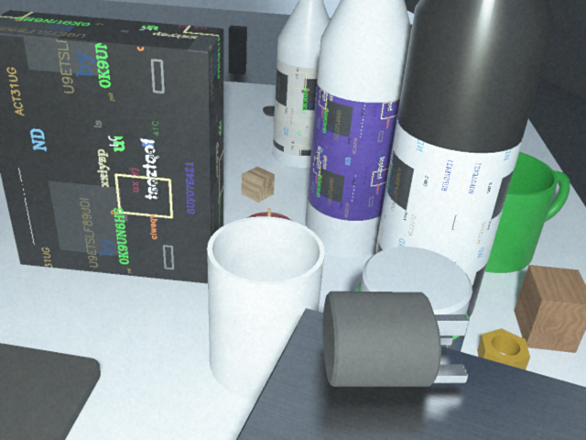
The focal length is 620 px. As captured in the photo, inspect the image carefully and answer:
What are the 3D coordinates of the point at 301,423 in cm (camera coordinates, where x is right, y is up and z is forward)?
(0.3, -7.9, 24.1)

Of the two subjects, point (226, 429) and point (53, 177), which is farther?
point (53, 177)

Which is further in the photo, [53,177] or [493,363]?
[53,177]

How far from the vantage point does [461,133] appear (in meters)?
0.399

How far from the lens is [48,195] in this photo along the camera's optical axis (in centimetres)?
48.6

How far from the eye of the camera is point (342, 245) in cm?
55.7

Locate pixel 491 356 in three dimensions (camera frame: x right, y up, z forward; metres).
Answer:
(0.143, -0.098, 0.447)

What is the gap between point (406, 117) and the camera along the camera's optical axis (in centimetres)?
42.5

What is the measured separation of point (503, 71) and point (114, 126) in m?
0.267

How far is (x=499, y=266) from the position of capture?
55.4cm

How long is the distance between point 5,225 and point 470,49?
0.437 metres

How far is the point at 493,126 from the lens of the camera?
397 mm

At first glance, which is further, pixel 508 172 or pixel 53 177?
pixel 53 177

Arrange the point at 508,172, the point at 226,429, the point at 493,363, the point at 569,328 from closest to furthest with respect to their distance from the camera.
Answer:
the point at 493,363 → the point at 226,429 → the point at 508,172 → the point at 569,328

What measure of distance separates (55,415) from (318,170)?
279 millimetres

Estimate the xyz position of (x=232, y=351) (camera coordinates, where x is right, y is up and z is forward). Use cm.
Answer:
(-4.0, -8.5, 40.3)

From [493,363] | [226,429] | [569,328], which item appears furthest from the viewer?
[569,328]

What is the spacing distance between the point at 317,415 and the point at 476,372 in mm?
75

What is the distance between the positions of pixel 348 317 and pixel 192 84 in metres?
0.241

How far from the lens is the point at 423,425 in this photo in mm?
243

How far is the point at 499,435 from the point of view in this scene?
0.791ft

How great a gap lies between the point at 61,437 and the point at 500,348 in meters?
0.314

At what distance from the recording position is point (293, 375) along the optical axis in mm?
261
